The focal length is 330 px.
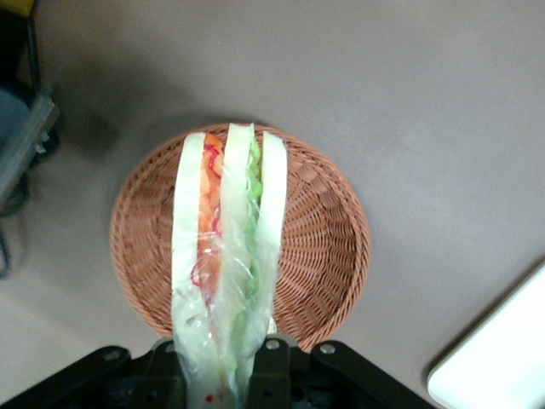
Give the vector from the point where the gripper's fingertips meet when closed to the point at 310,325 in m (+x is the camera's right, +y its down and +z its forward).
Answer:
(0.056, 0.091, 0.243)

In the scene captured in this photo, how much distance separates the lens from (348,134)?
1.261 ft

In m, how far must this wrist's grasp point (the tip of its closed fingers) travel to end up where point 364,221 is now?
0.221

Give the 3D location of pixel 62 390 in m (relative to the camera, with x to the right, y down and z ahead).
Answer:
(-0.059, 0.051, 0.092)

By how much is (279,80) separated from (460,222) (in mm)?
281

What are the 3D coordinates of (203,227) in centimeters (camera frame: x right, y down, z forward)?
(-2.9, 0.7, 13.5)

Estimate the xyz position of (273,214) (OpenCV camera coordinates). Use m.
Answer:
(0.000, 0.002, 0.145)

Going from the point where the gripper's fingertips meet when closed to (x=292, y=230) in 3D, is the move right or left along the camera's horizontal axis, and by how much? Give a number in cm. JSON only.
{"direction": "right", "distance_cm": 3.3}

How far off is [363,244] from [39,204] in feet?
1.331

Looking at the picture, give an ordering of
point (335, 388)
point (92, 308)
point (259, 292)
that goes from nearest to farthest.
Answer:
point (335, 388) → point (259, 292) → point (92, 308)

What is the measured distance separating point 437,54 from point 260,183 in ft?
1.039

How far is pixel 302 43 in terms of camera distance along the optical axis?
1.177ft

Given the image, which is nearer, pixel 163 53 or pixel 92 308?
pixel 163 53

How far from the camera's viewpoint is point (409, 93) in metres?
0.369

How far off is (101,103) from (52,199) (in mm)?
143

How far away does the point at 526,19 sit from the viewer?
345mm

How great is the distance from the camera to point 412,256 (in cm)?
42.5

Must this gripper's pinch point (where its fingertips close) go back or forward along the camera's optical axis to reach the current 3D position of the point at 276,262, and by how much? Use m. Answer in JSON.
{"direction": "back", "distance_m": 0.029}

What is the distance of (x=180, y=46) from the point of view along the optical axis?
36.4 cm

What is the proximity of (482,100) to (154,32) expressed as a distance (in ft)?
1.222

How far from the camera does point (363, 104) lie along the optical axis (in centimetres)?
37.4

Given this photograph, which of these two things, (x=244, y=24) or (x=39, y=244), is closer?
(x=244, y=24)

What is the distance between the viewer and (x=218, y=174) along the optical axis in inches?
5.87

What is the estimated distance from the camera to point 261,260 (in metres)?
0.131

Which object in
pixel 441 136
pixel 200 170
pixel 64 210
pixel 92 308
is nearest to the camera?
pixel 200 170

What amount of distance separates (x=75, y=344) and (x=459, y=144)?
58.7cm

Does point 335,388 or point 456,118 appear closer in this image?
point 335,388
